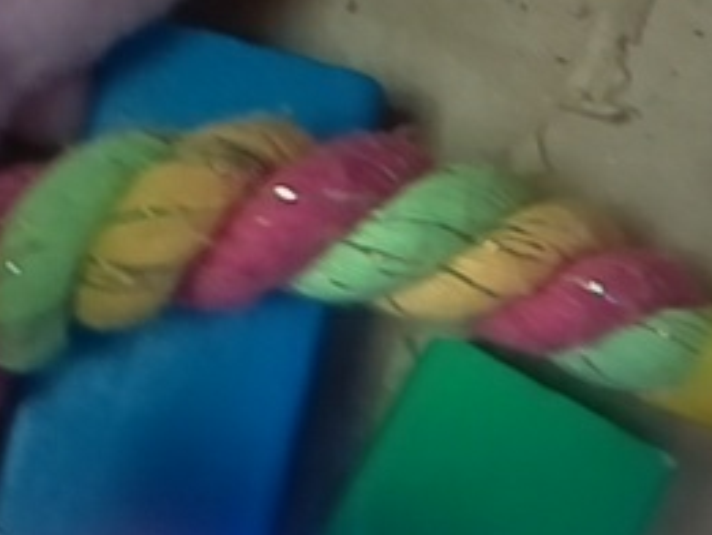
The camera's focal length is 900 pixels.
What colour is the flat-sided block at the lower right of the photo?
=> Green
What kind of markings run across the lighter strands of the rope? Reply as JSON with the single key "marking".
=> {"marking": "thin dark lines"}
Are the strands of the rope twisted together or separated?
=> Twisted together
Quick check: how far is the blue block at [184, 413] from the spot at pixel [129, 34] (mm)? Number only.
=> 43
